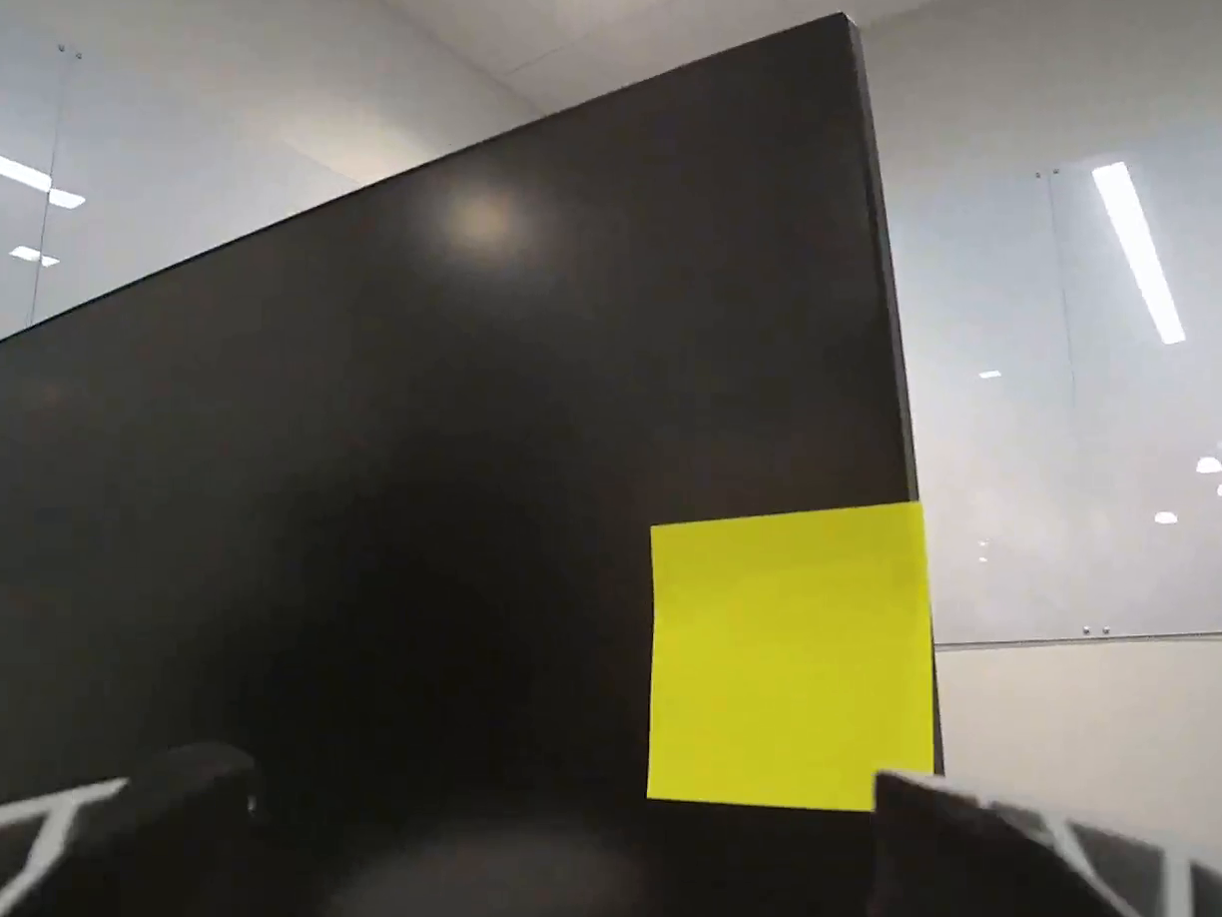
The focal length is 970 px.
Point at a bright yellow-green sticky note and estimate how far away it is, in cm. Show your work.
Position in the image: (793, 622)
Edges: (785, 514), (792, 806)
Apparent span = sqrt((792 - 785)^2 + (806 - 514)^2) = 292 px
True span ≈ 7.6 cm
Depth = focal length * true span / apparent span = 970 * 7.6 / 292 = 25.2 cm
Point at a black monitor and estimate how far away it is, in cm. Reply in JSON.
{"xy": [313, 498], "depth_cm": 35.0}
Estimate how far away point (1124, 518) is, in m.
2.250
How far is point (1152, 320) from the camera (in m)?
2.260
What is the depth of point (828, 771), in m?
0.241
